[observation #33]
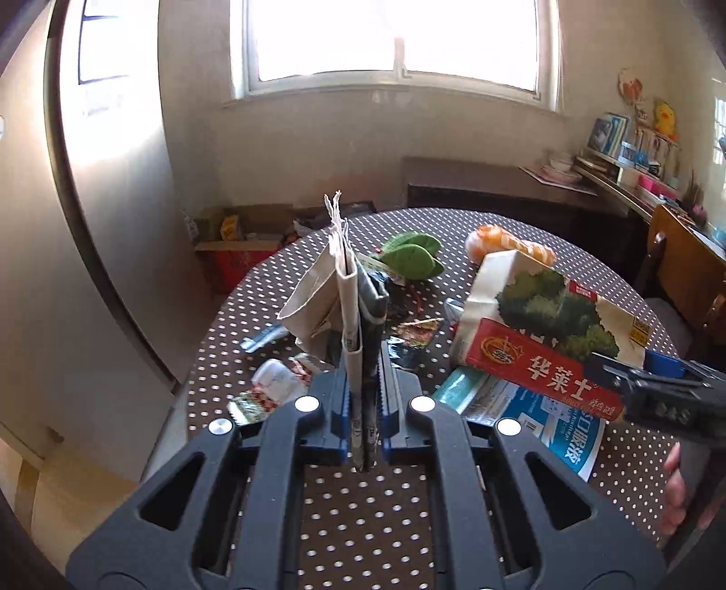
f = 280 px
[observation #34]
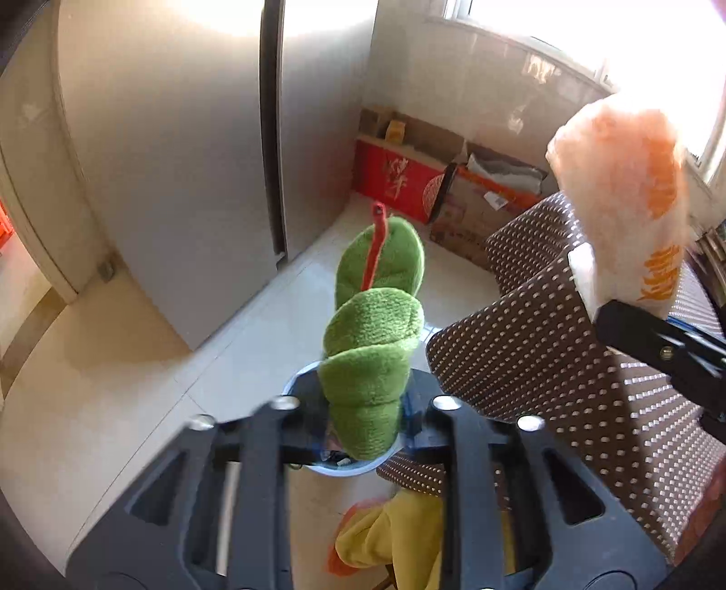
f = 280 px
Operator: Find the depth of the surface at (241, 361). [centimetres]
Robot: 78.3
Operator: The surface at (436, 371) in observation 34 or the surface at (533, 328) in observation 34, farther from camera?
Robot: surface at (436, 371) in observation 34
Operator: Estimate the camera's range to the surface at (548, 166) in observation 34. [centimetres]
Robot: 96.7
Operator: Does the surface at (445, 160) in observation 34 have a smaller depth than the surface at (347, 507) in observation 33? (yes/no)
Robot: no
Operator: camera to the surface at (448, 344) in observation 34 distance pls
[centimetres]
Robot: 33.9
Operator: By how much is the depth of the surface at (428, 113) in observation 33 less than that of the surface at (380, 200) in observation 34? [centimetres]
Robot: 35.9
